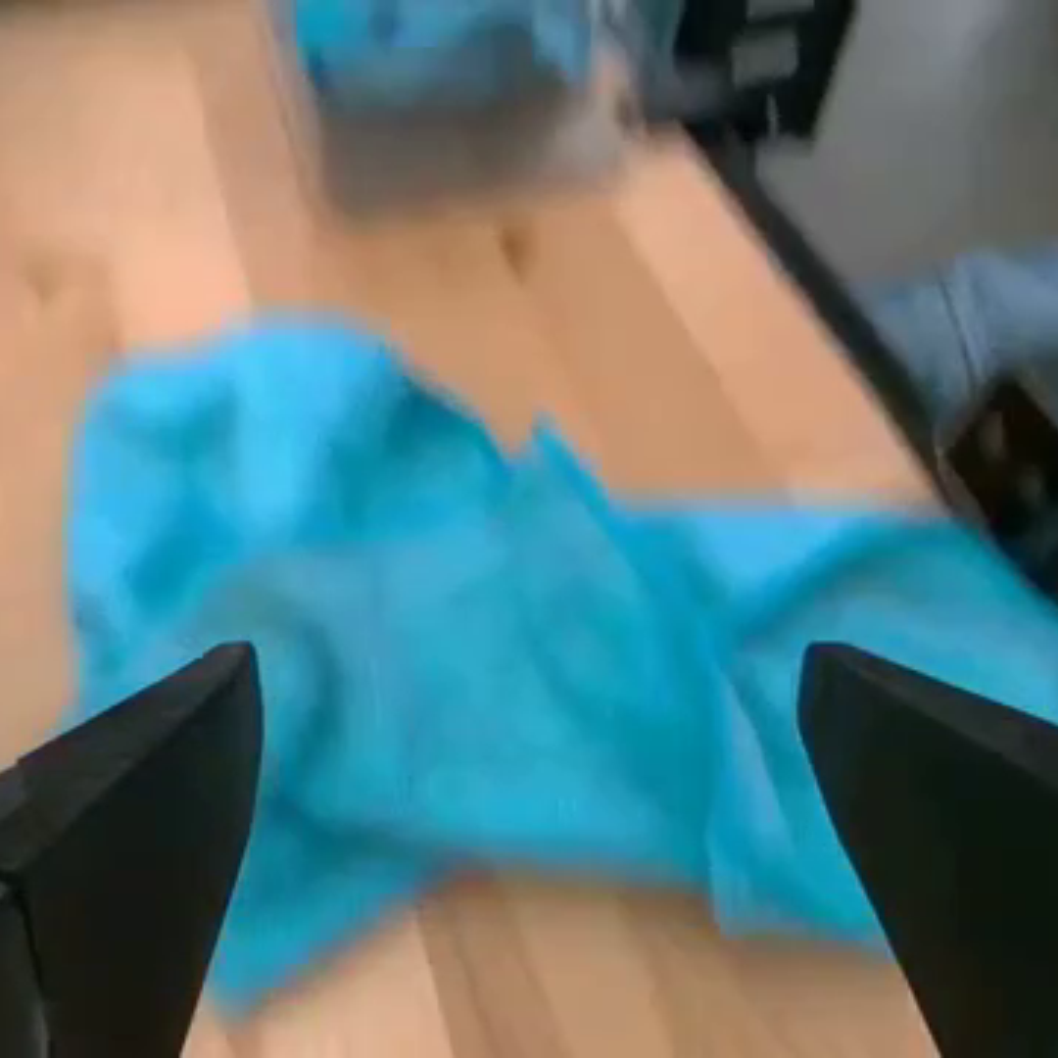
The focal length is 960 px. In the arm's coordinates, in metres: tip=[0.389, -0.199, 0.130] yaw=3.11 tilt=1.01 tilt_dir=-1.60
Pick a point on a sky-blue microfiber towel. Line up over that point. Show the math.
Sky-blue microfiber towel: at (533, 642)
Where the gripper would land: (495, 986)
Error right in the image ≈ 0.010 m
Error up in the image ≈ 0.072 m
Image right, in the arm's axes = (cos(yaw), sin(yaw)) = (cos(3.11), sin(3.11)) = (-1.000, 0.032)
Image up, in the arm's axes = (-sin(yaw), cos(yaw)) = (-0.032, -1.000)
Move = error right · image right + error up · image up = 0.010 · (-1.000, 0.032) + 0.072 · (-0.032, -1.000) = (-0.012, -0.072) m
Target = tip + move = (0.389, -0.199) + (-0.012, -0.072) = (0.377, -0.271) m
Length of the move = √((-0.012)² + (-0.072)²) = 0.073 m
Already lined up (within 0.02 m)? 0.073 ≥ 0.02, so no
